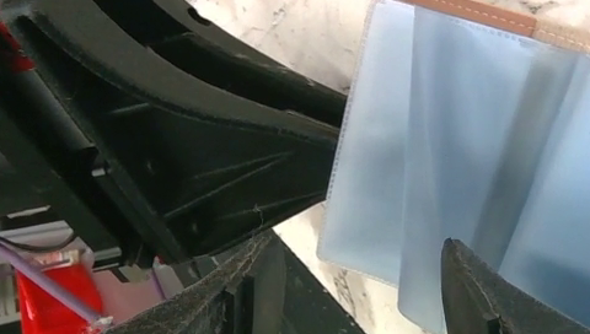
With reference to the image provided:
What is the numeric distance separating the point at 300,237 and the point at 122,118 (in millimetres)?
141

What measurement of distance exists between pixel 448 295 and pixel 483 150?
0.162 feet

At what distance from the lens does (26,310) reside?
75.2 cm

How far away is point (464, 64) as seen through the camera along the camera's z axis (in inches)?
6.03

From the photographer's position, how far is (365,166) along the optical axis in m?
0.178

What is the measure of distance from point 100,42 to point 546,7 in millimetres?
124

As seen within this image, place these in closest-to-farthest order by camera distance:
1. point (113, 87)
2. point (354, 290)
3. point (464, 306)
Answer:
point (464, 306) → point (113, 87) → point (354, 290)

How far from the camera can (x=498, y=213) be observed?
0.494 feet

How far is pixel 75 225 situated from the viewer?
0.594 feet

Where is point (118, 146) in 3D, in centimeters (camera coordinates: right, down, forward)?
(-5.0, -0.6, 16.5)

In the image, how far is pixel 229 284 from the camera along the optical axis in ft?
0.357

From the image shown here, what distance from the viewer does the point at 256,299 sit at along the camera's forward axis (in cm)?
11.8

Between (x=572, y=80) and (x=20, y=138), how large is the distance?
0.151m

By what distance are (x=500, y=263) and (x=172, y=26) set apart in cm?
13.2

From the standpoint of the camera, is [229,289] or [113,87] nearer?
[229,289]

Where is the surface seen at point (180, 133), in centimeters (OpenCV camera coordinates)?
(-3.4, -1.0, 17.0)

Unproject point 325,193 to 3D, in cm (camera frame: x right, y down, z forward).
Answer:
(1.2, 1.0, 19.7)

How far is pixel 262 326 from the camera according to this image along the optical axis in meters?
0.124

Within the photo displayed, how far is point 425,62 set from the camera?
16.1 cm

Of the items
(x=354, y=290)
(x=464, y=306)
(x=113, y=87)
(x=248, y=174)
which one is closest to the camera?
(x=464, y=306)

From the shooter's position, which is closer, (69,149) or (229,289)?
(229,289)

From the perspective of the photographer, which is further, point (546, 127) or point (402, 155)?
point (402, 155)

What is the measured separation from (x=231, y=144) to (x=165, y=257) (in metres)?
0.051
